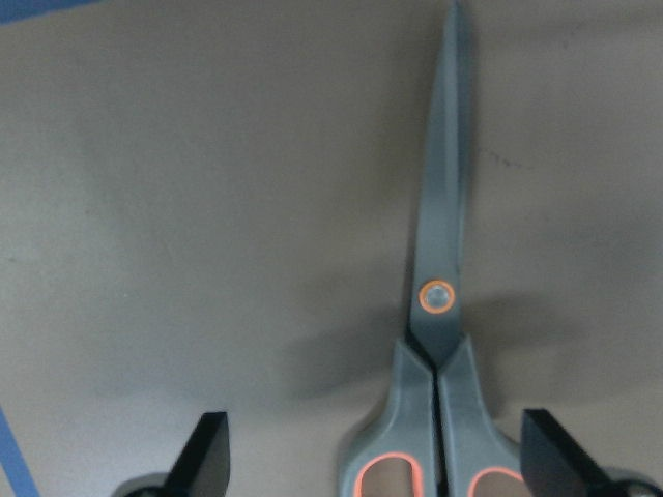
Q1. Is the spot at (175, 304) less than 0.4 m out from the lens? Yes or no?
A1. yes

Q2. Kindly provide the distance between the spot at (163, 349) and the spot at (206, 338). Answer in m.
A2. 0.016 m

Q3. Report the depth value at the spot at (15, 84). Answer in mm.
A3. 141 mm

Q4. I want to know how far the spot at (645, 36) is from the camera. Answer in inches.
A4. 5.1 in

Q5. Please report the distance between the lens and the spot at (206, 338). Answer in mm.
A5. 161 mm

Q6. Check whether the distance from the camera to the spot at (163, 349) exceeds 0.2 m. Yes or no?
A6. no

